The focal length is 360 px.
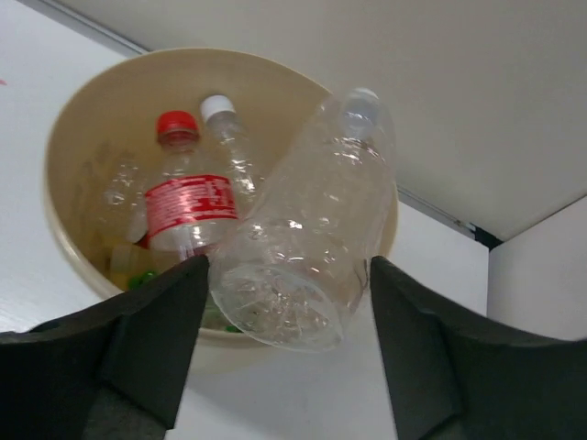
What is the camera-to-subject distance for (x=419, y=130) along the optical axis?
55.3 cm

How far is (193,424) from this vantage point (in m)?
0.361

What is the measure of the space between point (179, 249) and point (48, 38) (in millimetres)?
549

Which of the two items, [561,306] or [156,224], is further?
[561,306]

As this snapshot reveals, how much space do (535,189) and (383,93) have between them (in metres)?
0.278

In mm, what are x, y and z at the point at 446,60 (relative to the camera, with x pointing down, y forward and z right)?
(-202, 461, 186)

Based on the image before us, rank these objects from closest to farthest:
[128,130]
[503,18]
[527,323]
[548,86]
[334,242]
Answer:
[334,242], [128,130], [503,18], [548,86], [527,323]

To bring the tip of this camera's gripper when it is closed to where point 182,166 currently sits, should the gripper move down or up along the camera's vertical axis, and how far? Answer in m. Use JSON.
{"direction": "up", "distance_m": 0.055}

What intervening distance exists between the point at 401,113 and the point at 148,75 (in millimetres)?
382

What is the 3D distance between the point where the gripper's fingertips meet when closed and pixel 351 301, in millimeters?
34

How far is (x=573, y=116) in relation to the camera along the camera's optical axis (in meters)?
0.451

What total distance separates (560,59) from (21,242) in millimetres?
647

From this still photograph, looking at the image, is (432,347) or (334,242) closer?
(432,347)

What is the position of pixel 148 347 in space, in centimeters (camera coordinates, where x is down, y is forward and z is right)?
(3.4, 9.3, -4.0)

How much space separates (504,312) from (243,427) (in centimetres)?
42.7

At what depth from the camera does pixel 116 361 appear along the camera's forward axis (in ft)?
0.256

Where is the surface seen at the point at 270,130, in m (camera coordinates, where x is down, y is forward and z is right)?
(-0.083, 0.346, -0.030)

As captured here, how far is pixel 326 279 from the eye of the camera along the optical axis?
152 millimetres

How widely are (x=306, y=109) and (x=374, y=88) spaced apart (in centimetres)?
24.4

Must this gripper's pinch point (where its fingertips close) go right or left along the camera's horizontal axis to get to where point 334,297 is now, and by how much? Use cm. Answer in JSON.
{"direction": "right", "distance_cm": 2.0}

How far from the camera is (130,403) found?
3.33 inches

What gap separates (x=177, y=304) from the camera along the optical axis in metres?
0.114

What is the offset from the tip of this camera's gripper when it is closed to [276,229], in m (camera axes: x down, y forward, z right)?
(-0.014, 0.013, -0.005)

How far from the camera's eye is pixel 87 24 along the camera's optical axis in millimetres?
603

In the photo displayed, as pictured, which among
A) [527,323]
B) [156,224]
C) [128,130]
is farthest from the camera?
[527,323]

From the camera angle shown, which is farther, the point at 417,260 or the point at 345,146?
the point at 417,260

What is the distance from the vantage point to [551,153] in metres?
0.497
